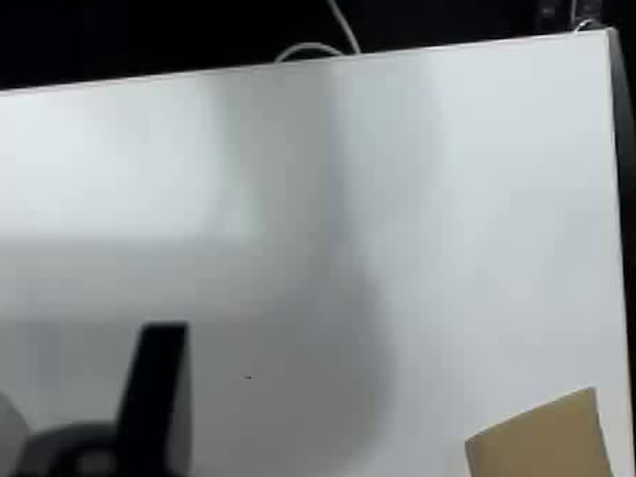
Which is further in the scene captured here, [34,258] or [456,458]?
[456,458]

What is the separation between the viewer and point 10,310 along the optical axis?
584 mm

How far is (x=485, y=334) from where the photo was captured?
68.7 cm

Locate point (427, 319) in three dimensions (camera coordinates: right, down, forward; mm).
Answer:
(70, 53, 672)

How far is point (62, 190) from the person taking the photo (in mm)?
585

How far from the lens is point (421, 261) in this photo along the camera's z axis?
0.664 m

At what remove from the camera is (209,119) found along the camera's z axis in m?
0.608

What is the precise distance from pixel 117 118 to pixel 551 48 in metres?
0.285

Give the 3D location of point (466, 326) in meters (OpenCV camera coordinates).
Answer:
(0.097, 0.058, 0.681)

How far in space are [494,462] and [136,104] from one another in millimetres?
340

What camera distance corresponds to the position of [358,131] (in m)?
0.639

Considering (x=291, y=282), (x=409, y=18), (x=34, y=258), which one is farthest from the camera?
(x=409, y=18)

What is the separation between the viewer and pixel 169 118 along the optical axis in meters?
0.600

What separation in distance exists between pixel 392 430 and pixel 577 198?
0.198 metres

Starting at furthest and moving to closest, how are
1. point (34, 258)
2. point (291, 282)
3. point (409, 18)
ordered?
point (409, 18), point (291, 282), point (34, 258)

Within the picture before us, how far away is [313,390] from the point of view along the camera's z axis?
0.654 m

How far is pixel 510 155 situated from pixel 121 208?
25.5cm

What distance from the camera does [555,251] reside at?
69.7 centimetres

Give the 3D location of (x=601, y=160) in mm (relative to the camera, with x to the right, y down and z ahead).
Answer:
(189, -52, 700)

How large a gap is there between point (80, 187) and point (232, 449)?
0.190m

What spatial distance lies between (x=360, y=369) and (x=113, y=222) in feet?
0.610

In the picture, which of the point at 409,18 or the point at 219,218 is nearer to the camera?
the point at 219,218
